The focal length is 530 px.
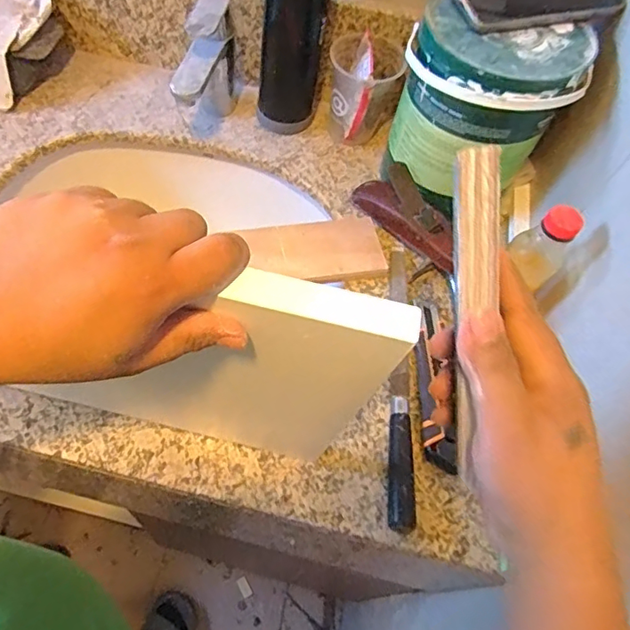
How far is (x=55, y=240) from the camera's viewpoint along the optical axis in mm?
227

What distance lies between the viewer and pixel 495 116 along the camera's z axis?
0.553 m

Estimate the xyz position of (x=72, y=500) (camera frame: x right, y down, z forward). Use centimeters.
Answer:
(-55.5, 42.3, 117.0)

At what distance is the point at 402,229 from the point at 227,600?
102.2 centimetres

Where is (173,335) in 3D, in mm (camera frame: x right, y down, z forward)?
(-72, 10, 265)

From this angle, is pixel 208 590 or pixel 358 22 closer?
pixel 358 22

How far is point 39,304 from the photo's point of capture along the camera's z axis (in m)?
0.222

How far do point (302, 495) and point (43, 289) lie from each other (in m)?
0.364

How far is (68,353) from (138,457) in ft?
1.025

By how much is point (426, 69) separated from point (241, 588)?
3.893 feet

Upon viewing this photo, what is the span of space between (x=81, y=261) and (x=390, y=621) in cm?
85.9

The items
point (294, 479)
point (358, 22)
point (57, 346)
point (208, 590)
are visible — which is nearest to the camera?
point (57, 346)

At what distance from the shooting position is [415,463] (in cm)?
55.0

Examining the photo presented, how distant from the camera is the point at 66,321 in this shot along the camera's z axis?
0.224 meters

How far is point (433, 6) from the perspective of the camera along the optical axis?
1.882 feet

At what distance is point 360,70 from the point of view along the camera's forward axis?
67.1cm

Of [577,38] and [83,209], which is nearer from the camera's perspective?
[83,209]

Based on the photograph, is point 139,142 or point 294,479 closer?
point 294,479

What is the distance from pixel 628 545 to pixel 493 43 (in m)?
0.458

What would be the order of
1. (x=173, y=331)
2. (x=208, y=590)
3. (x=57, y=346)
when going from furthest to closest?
1. (x=208, y=590)
2. (x=173, y=331)
3. (x=57, y=346)

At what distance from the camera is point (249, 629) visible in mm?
1228

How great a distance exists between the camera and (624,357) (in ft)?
1.480

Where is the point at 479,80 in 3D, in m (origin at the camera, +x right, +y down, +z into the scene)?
(0.158, -0.231, 0.540)
